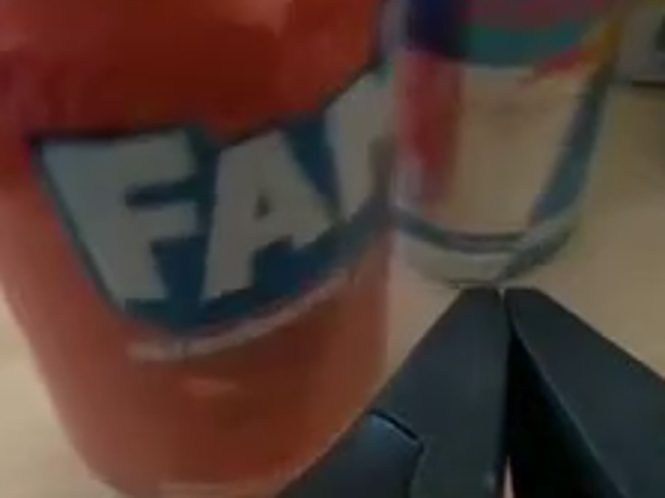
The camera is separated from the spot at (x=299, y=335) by 14.8 cm.
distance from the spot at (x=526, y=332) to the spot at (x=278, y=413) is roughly 7.8 cm
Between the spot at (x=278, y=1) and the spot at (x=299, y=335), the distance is 5.8 cm.
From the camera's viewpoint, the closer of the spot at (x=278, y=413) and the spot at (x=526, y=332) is the spot at (x=526, y=332).
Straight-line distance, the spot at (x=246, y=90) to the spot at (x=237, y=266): 2.9 cm.
